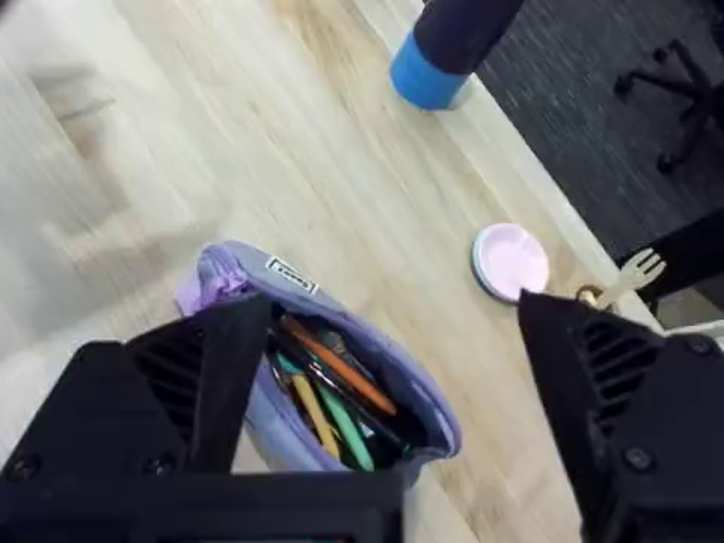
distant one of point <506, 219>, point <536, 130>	point <536, 130>
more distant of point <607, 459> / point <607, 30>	point <607, 30>
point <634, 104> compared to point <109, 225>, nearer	point <109, 225>
